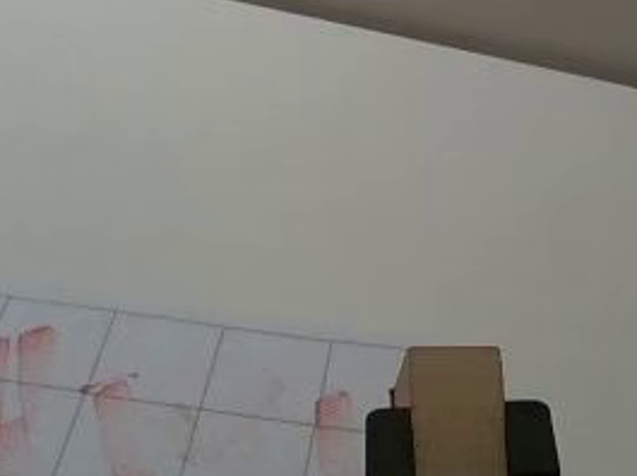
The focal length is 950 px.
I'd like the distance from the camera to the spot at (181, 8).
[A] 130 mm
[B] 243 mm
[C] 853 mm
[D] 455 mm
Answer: D
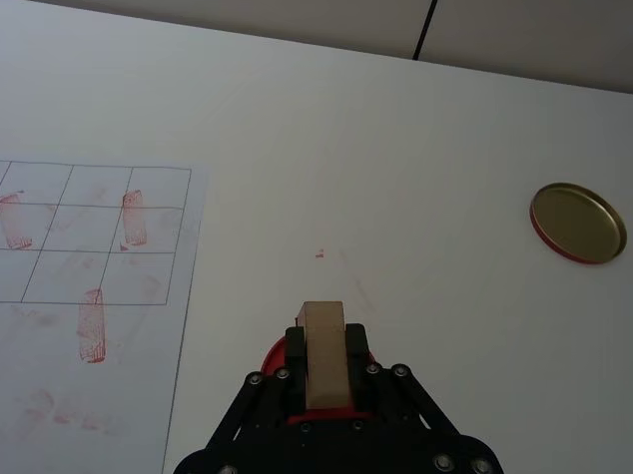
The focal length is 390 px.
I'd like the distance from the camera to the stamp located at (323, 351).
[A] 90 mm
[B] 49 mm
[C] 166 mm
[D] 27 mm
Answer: C
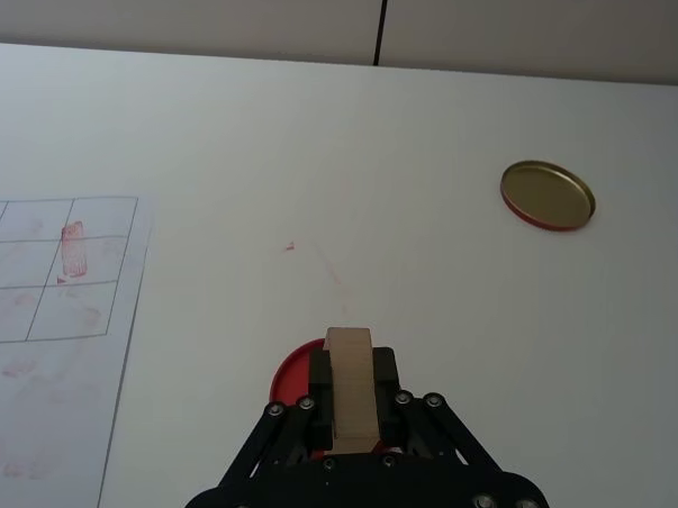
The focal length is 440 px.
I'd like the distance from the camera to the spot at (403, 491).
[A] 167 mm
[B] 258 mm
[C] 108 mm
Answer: C
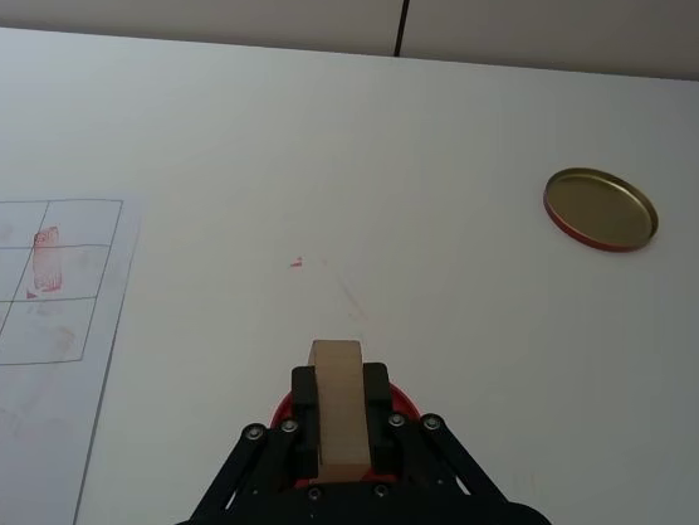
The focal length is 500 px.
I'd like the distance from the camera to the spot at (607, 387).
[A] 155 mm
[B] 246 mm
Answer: B
